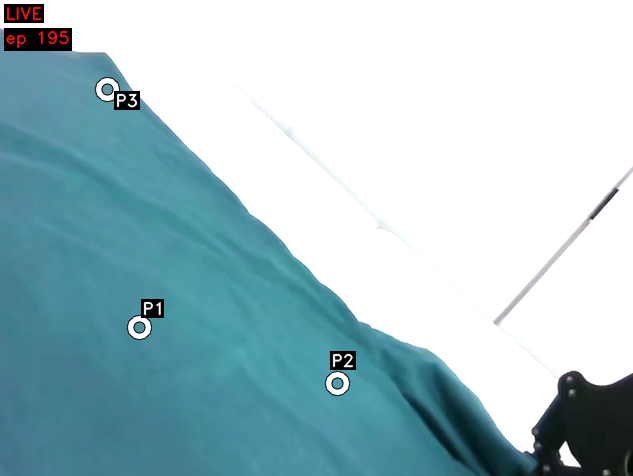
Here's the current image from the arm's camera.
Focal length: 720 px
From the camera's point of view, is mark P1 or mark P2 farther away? mark P2
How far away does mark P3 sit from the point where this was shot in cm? 71.8 centimetres
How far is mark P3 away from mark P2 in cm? 39.8 centimetres
